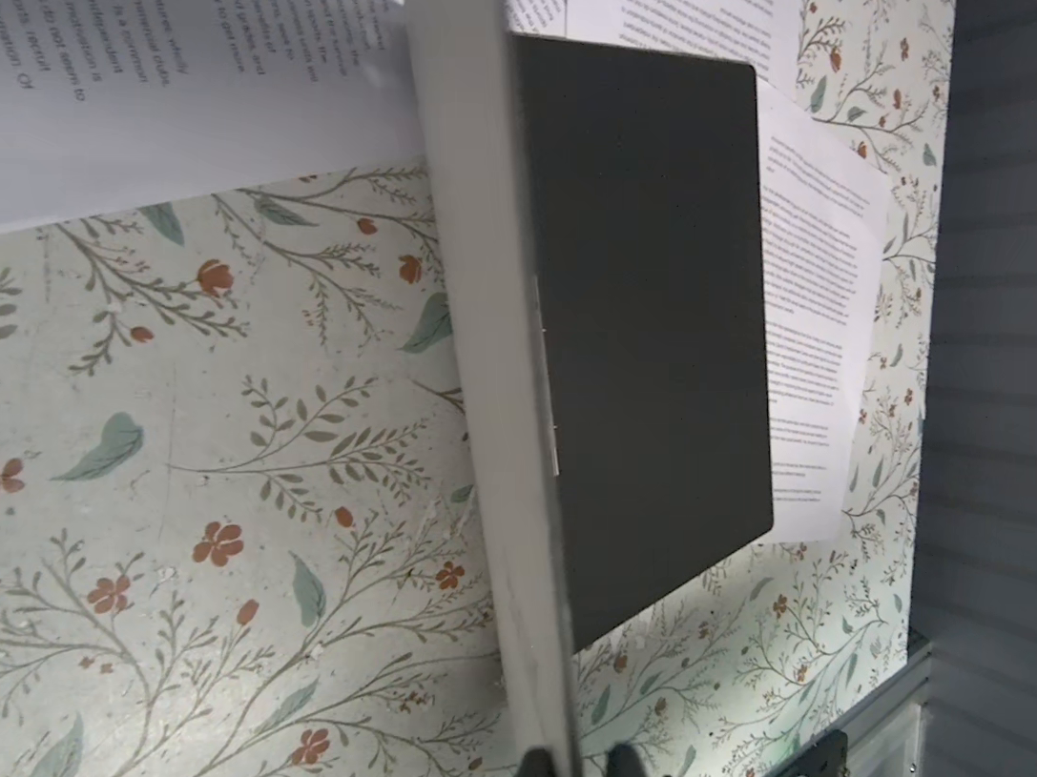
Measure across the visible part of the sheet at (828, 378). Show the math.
Actual size ≈ 31.3 cm
Edges: (824, 128), (832, 536)
Size in the image = sqrt((832 - 824)^2 + (536 - 128)^2) = 408 px
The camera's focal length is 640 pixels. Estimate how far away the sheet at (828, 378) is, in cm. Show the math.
Distance = focal length * actual size / size in the image = 640 * 31.3 / 408 = 49.1 cm
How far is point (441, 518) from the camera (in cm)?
30.7
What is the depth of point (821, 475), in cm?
54.0
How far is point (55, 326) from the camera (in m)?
0.206
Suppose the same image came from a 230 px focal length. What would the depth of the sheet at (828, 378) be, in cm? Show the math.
Distance = focal length * actual size / size in the image = 230 * 31.3 / 408 = 17.6 cm
